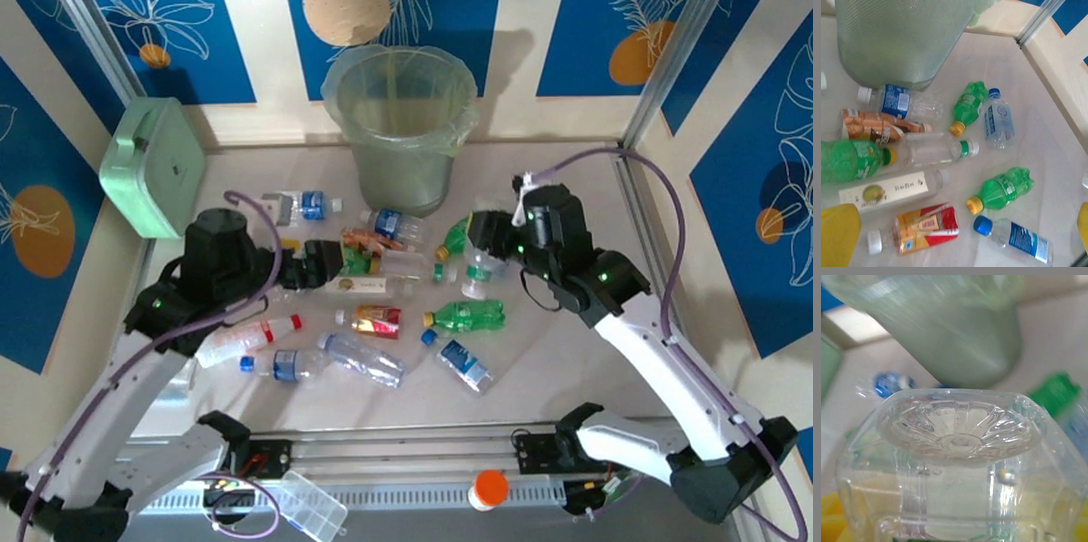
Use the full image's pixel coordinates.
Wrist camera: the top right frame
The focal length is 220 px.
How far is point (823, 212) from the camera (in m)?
0.084
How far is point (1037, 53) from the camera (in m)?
0.875
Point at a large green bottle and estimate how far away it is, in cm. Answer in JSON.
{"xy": [837, 161], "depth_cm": 28.0}
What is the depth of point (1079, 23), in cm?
73.0
